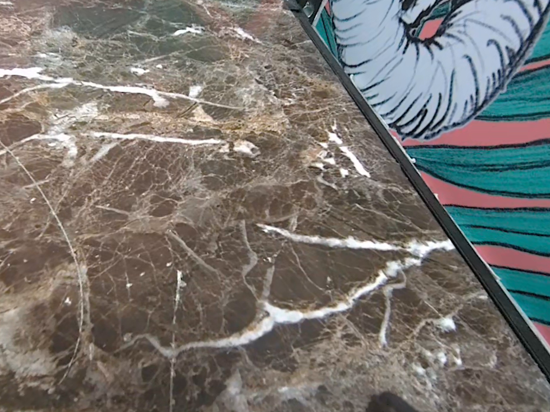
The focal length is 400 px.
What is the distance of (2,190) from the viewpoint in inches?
6.86

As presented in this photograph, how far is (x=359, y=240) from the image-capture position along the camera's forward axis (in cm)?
24.6

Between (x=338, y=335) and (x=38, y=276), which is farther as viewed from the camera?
(x=338, y=335)

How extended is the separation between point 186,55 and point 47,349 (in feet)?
0.724

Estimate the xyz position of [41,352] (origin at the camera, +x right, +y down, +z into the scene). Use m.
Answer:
(-0.093, 0.056, 0.144)

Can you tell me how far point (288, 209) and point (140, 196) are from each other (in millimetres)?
84

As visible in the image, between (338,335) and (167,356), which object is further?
(338,335)

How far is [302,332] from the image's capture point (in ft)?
0.650

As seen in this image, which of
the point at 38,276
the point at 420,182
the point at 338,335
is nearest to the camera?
the point at 38,276

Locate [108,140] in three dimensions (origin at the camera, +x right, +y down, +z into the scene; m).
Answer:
(-0.098, -0.036, 0.218)

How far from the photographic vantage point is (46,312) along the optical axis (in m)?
0.153

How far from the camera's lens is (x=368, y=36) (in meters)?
0.426

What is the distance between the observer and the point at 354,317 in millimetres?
214

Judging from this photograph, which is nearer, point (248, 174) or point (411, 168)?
point (248, 174)

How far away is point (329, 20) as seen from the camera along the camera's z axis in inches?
18.66

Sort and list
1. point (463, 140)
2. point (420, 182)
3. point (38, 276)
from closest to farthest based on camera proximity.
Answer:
point (38, 276) < point (420, 182) < point (463, 140)

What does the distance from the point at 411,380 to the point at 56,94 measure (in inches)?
9.38

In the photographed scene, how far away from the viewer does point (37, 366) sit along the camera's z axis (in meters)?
0.141

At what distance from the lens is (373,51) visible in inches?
16.60

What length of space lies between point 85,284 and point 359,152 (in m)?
0.198

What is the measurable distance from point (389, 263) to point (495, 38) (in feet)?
0.604

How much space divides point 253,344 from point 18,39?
0.794ft

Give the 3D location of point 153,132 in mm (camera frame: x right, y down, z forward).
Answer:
(-75, -43, 236)
